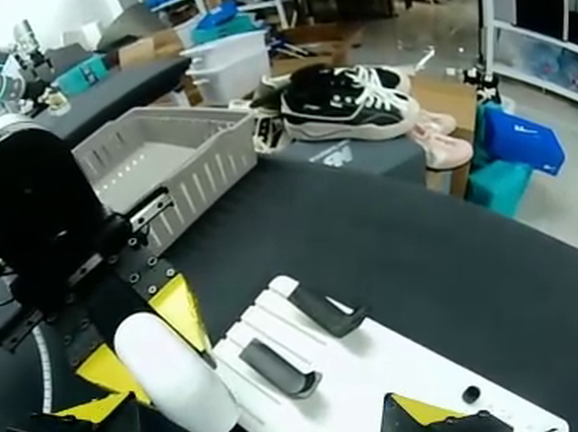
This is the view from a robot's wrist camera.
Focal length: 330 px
Which is the more distant of the spot at pixel 354,234 and the spot at pixel 431,70?
Answer: spot at pixel 431,70
what is distance of the spot at pixel 158,166 to the camera
Answer in inches. Digits only.
Answer: 21.8
Estimate, in the real 3D scene, the distance from the spot at pixel 431,70 to the spot at pixel 123,35. Answer in inches. Digits only.
Answer: 125.4
What depth does the camera see the spot at pixel 131,213 at, in inches? Digits only.
Answer: 6.9
What's the as-the-crow-flies distance from the spot at pixel 463,242 to the spot at pixel 158,166, in inches? Digits only.
Answer: 19.2
How far do you reckon the spot at pixel 370,363 is from the spot at pixel 354,234, in inches? Digits only.
Answer: 5.7
For the spot at pixel 463,242 and the spot at pixel 123,35, which is farther from the camera?
Answer: spot at pixel 123,35
